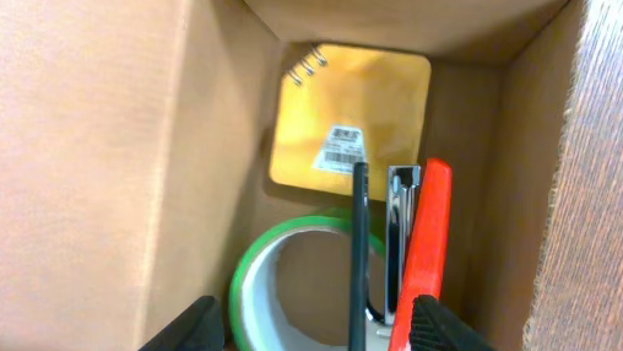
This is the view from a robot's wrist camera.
### The point at (310, 140) vs the point at (523, 86): is the first one farther from the camera?
Yes.

### Checking: how far is the point at (411, 187) from my camera right now? Roughly is fine. Use a full sentence.
Relative to the camera, the point at (411, 187) sits at a depth of 16 centimetres.

### what depth is the point at (229, 273) at
Roughly is fine. Use a full sentence.
From the lens, the point at (229, 273) is about 23 centimetres away.

### How much extra distance from the camera does the point at (294, 212) have compared with the point at (71, 92)? Roughly is fine. Use a full sentence.
The distance from the camera to the point at (294, 212) minus the distance to the point at (71, 92) comes out to 9 centimetres.

### Based on this photo, what's the distance between the point at (310, 140) and the point at (523, 86)? Roughly is fine. Use a full sentence.
A straight line from the point at (310, 140) to the point at (523, 86) would be 11 centimetres long.

### How far back from the lens is the point at (366, 39)? Roughly is fine. Use a full sentence.
The estimated depth of the point at (366, 39) from the camera is 20 centimetres.

